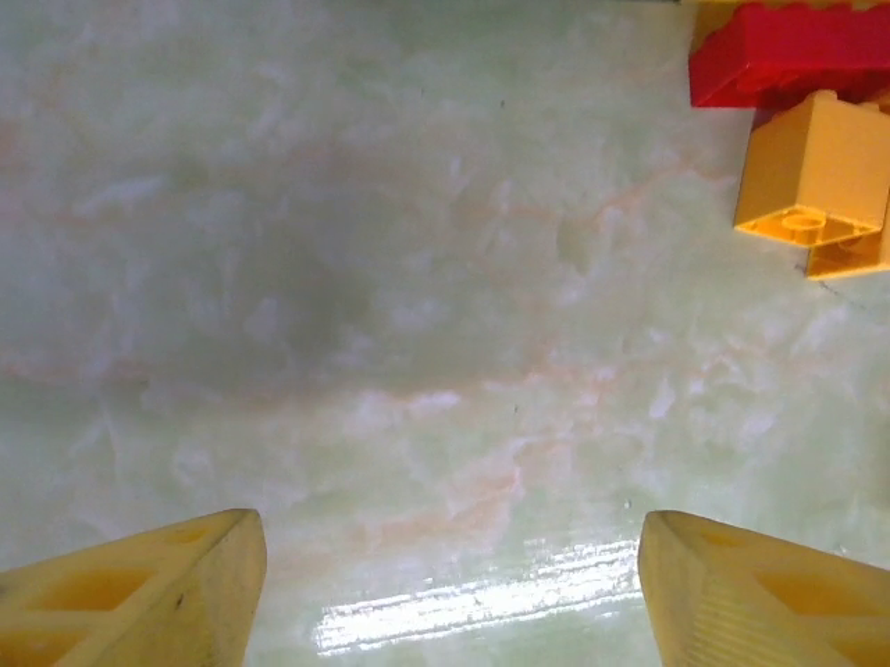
the on-screen vertical direction for getting the red lego at (793, 49) to the yellow-orange lego at (814, 181) is down
In the image, the sideways direction toward the yellow-orange lego at (814, 181) for the gripper is right.
To avoid the red lego at (793, 49), the gripper should sidestep left.
